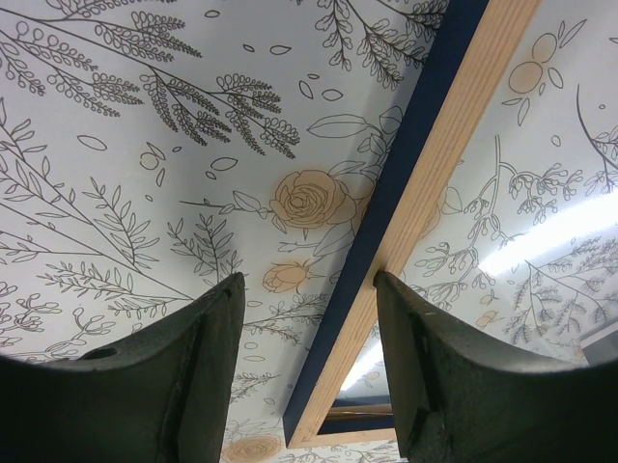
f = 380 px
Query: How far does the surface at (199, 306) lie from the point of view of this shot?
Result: 105 mm
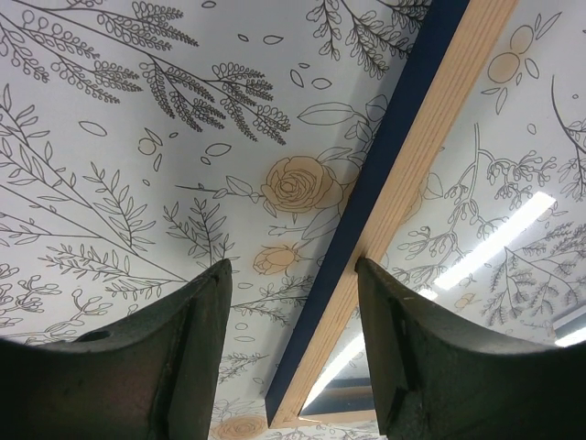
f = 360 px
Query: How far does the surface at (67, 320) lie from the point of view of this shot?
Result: 159 mm
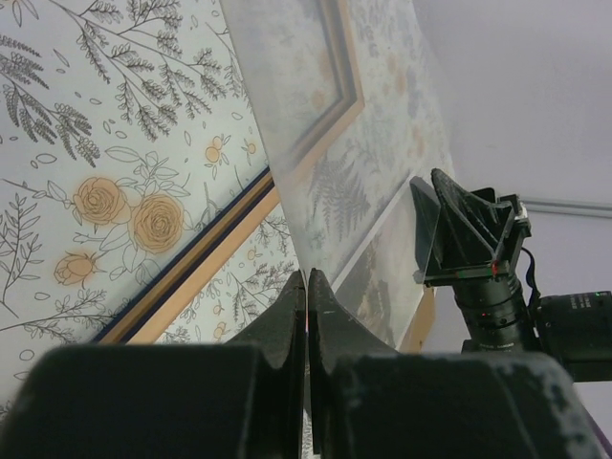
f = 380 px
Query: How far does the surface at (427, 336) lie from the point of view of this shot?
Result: 886 mm
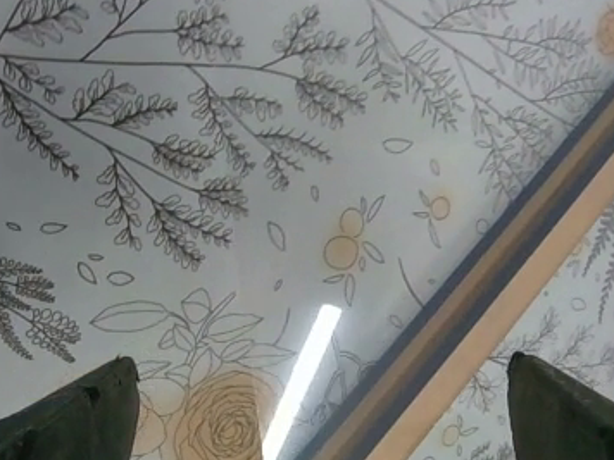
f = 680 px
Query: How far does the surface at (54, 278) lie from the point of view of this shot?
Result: 169 mm
